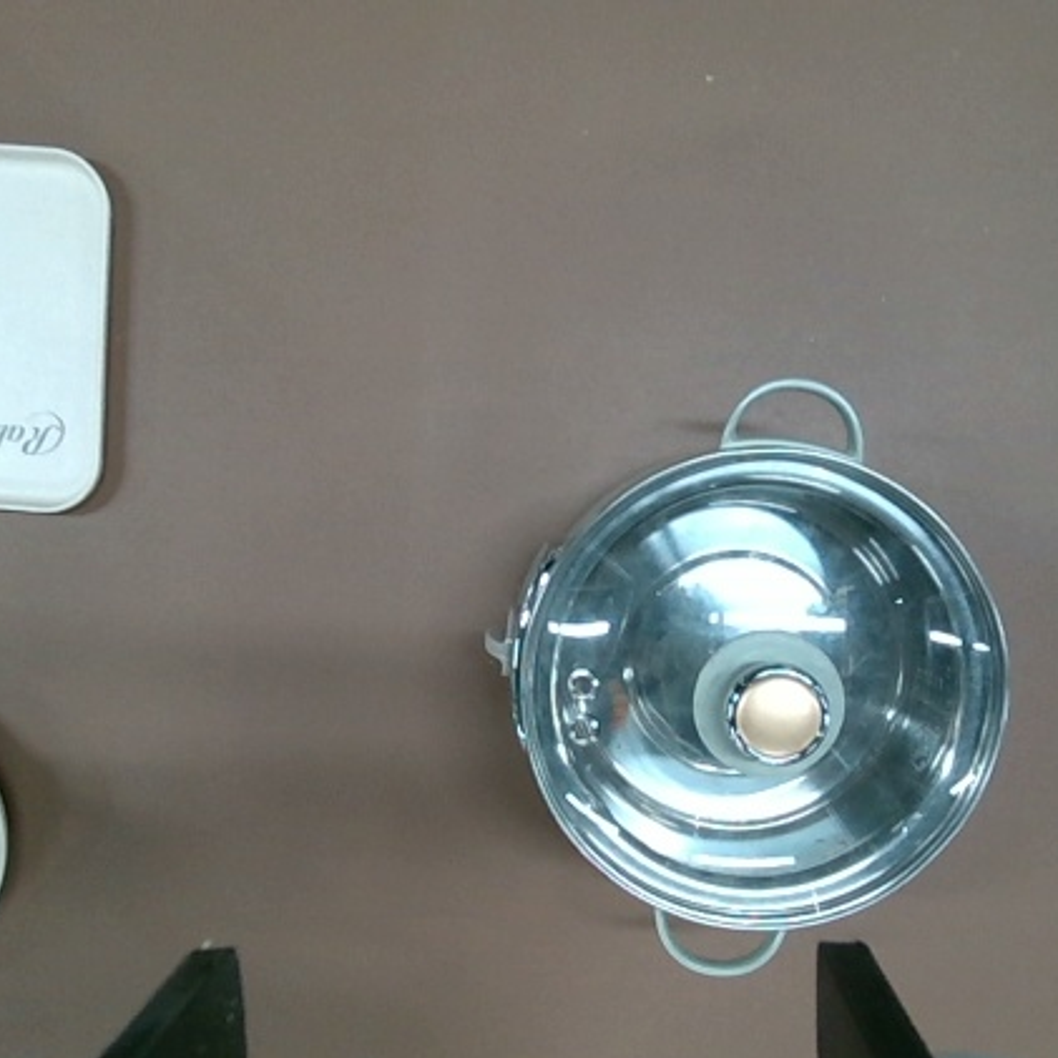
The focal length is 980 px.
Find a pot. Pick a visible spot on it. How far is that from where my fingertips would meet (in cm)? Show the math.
Where the fingertips would meet: at (530, 961), depth ≈ 16.4 cm
Pot: at (762, 702), depth ≈ 42.7 cm
Ahead = object depth − fingertip depth = 42.7 − 16.4 = 26.3 cm
Right of the fingertips ≈ 8.5 cm
Down from the fingertips ≈ -1.8 cm
Distance = √(ahead² + right² + down²) = √(26.3² + 8.5² + (-1.8)²) = 27.7 cm
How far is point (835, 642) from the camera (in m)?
0.578
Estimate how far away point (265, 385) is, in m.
0.603
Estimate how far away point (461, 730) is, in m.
0.620
